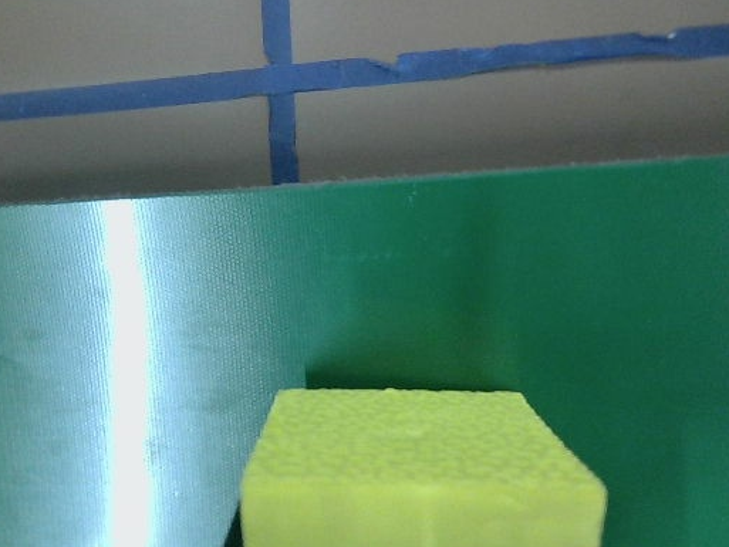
The surface at x=250, y=58 is how far from the camera, in metres?
Answer: 0.236
how far away is the surface at x=243, y=23 from the camera in this shot
Answer in metres.
Answer: 0.235
What is the depth value of the surface at x=139, y=7, in metres?
Answer: 0.239
What is the distance between the camera and the surface at x=215, y=125, in metres?
Answer: 0.239
The surface at x=40, y=121 is how far from the camera, in metres?
Answer: 0.247
Say the depth of the surface at x=350, y=84. Answer in metres.
Answer: 0.233
